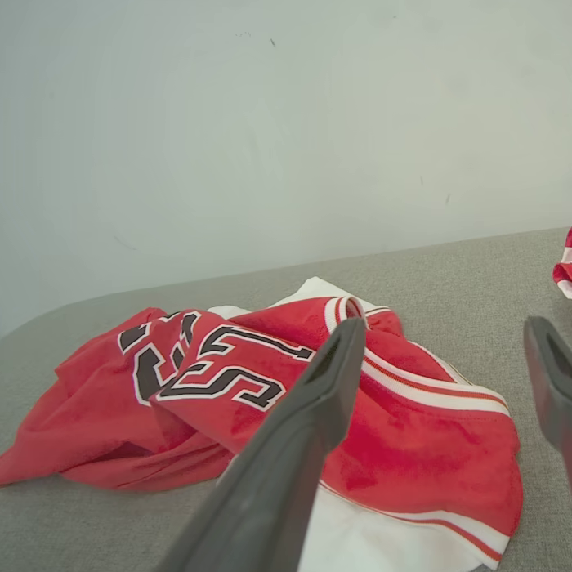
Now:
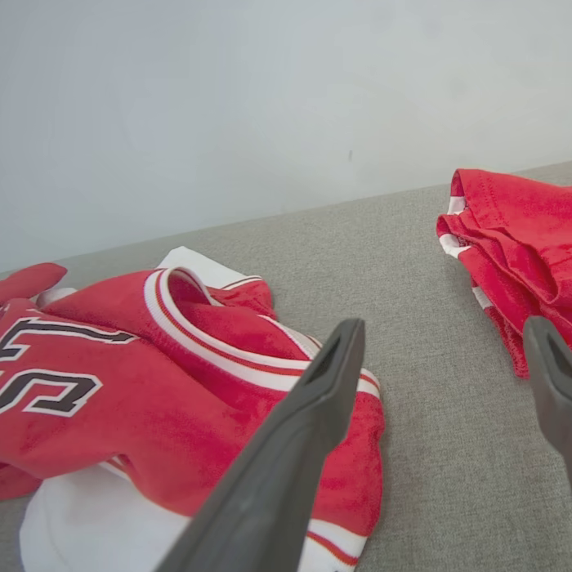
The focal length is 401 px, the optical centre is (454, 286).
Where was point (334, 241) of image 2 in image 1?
[447, 279]
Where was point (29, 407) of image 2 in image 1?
[237, 397]
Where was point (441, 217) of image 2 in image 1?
[558, 265]
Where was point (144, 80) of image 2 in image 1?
[283, 133]
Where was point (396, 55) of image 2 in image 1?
[498, 114]
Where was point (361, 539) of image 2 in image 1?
[505, 539]
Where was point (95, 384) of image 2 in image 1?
[281, 389]
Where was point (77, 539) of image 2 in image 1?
hidden
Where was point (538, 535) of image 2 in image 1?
out of view
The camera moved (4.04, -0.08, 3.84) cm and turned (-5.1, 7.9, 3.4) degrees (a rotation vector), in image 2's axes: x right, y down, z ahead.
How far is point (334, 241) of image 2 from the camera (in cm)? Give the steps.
Match in image 1: (447, 279)
Lens distortion: small
With the camera's turn undone = (447, 279) rotated by (5.1, -7.9, -3.4) degrees = (390, 245)
Parallax in x = 390 - 334 = 56 px
Pixels from centre = 390 - 454 = -64 px
Depth = (focal length * move right - pixels from centre * move ahead) / parallax = (401 * 4.04 - (-64) * 3.84) / 56 = (1620.04 - (-245.76)) / 56 = 1865.8 / 56 = 33.3 cm
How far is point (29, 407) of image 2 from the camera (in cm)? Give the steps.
Match in image 1: (237, 397)
Lens distortion: too large to triangulate
Depth: about 16.2 cm
